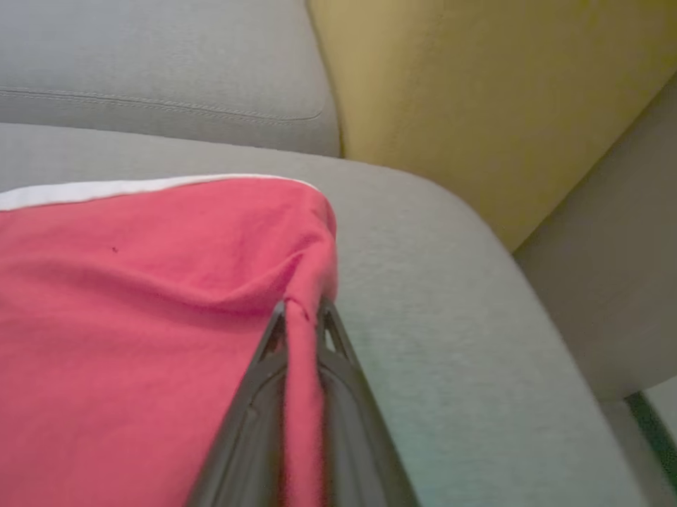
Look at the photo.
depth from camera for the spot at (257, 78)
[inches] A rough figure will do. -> Approx. 18 in
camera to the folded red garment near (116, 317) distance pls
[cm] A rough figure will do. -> Approx. 14 cm
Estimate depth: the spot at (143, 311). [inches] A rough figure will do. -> Approx. 6 in
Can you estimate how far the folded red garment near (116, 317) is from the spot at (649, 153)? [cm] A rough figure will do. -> Approx. 57 cm
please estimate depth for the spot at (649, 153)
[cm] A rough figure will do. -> Approx. 44 cm
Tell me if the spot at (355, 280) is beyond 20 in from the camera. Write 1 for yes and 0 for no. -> 0
